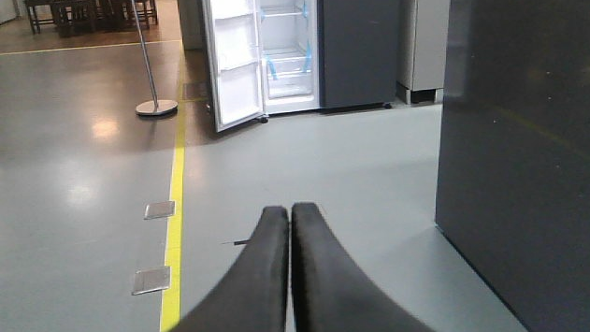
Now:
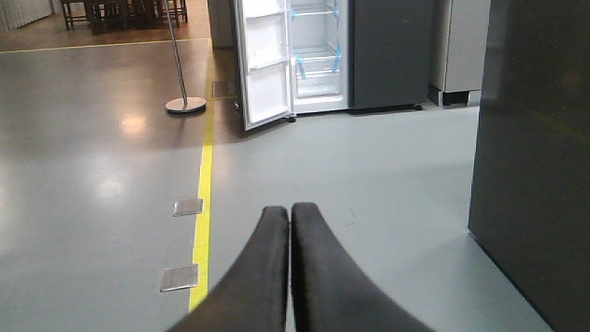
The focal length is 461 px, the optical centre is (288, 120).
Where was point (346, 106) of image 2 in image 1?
[317, 105]
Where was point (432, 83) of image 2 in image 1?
[400, 82]
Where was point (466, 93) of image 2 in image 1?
[433, 91]
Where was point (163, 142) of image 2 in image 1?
[133, 145]
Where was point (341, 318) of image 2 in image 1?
on the gripper
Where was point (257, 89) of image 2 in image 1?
[228, 90]
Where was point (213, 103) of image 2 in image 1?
[185, 105]
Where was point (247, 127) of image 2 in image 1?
[219, 129]
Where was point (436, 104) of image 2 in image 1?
[404, 102]
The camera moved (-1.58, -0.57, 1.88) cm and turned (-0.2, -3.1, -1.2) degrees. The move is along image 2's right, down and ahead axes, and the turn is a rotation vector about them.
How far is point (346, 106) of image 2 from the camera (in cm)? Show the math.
Match in image 1: (317, 105)
Lens distortion: small
With the camera's turn undone = (317, 105) rotated by (0.2, 3.1, 1.2) degrees = (342, 104)
Parallax in x = 342 - 346 = -4 px, too small to triangulate
Depth: about 281.8 cm
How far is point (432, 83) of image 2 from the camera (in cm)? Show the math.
Match in image 1: (400, 82)
Lens distortion: small
With the camera's turn undone = (400, 82) rotated by (0.2, 3.1, 1.2) degrees = (428, 82)
Parallax in x = 428 - 432 = -4 px, too small to triangulate
Depth: about 295.2 cm
